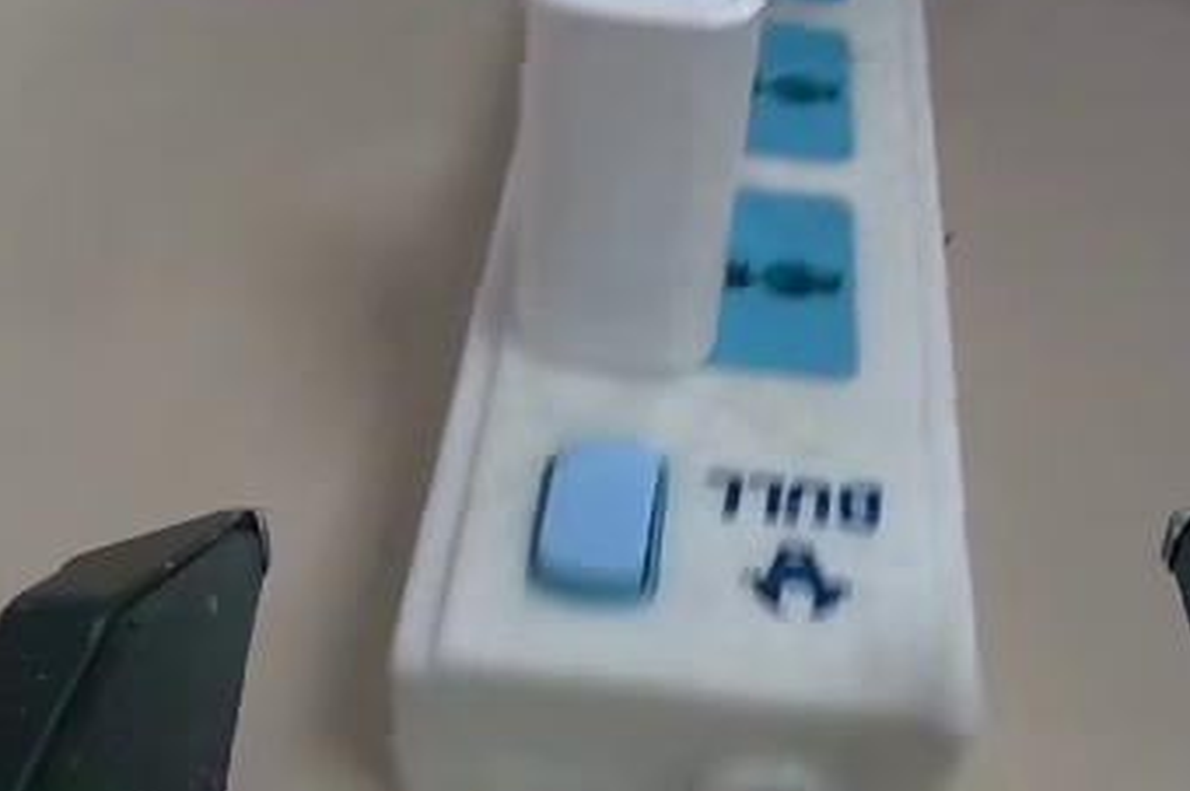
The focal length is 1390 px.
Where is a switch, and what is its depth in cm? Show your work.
Pixel: (589, 516)
Endpoints: (538, 514), (660, 527)
Span in the image = √((660 - 538)² + (527 - 514)²) = 123 px
Physical span ≈ 1.2 cm
Distance from the camera = focal length × physical span / span in the image = 1390 × 1.2 / 123 = 13.6 cm
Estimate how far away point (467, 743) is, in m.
0.135
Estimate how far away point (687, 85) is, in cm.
12.0
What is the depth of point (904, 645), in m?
0.131
